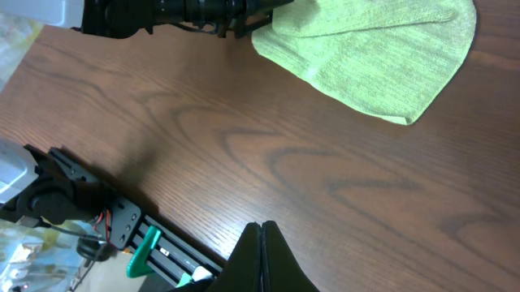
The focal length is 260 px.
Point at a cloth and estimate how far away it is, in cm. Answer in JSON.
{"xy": [376, 51], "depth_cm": 38.9}
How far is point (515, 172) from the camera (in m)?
0.296
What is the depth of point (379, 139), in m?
0.354
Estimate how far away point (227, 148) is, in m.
0.428
